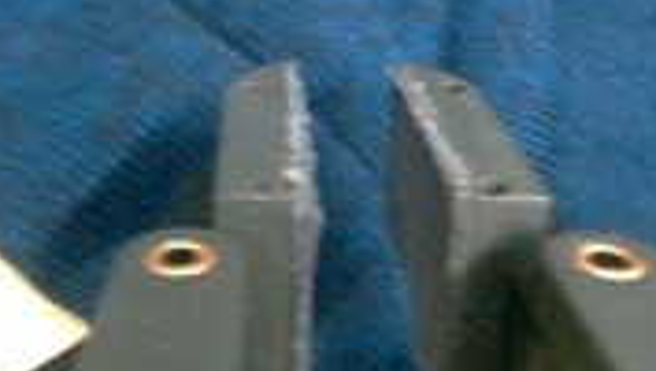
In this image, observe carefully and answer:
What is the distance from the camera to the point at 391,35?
0.393 ft

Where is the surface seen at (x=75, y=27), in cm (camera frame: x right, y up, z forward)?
(-3.4, 2.1, 10.4)

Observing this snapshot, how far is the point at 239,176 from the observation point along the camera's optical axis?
0.078 meters

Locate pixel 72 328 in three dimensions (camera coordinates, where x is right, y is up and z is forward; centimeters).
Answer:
(-3.4, -1.9, 10.8)

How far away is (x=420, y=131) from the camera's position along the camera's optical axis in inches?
3.46

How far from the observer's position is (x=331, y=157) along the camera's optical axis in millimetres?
106

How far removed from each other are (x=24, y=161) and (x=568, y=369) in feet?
0.216

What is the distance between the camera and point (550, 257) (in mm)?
73

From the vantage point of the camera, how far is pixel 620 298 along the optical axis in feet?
0.224

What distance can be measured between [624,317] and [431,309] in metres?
0.022

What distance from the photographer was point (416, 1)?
127mm

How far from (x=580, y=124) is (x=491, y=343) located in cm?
7.4

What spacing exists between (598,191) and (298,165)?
7.2 cm

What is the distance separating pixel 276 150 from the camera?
0.082 meters

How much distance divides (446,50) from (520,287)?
59 mm

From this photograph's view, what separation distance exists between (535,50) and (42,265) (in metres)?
0.083

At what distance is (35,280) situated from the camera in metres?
0.102

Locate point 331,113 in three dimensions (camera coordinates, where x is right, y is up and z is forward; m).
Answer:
(0.000, 0.010, 0.112)
